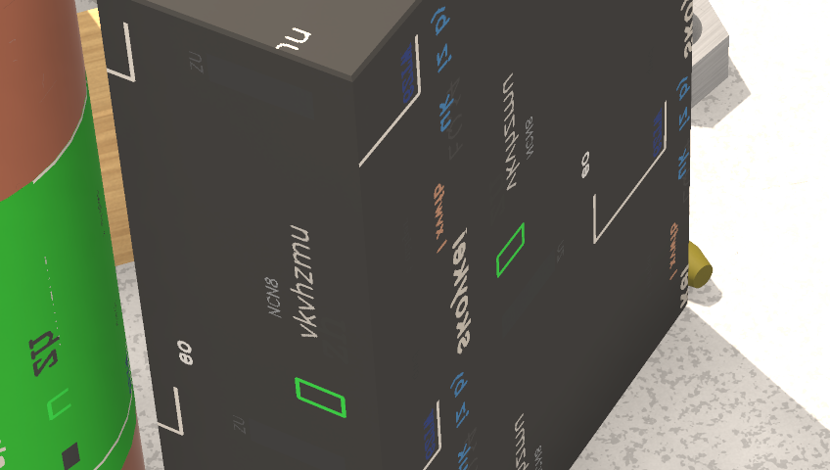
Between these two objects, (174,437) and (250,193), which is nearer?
(250,193)

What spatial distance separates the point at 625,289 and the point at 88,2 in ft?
0.761

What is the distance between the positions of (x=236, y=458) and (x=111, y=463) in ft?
0.159

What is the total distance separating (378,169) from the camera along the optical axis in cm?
75.5

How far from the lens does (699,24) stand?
1032 millimetres

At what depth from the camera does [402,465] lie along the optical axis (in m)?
0.826

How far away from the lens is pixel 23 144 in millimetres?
788

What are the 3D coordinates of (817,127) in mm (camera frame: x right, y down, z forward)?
(117, -31, 1021)

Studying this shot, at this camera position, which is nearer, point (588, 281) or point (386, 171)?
point (386, 171)

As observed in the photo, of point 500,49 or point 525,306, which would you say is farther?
point 525,306

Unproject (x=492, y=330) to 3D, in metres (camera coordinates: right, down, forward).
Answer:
(0.019, 0.023, 0.848)

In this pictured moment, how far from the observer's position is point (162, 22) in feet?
2.456

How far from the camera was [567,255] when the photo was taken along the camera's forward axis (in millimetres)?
876

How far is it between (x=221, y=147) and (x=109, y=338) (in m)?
0.108

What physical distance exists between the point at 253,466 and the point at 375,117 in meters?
0.131

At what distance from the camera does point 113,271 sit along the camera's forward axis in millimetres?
858

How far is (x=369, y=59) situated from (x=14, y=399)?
0.505 feet

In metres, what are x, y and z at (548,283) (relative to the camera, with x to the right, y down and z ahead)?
(0.033, 0.012, 0.871)

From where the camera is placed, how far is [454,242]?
2.649ft

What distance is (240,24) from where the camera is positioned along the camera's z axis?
0.741 m

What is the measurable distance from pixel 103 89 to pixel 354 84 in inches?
9.43
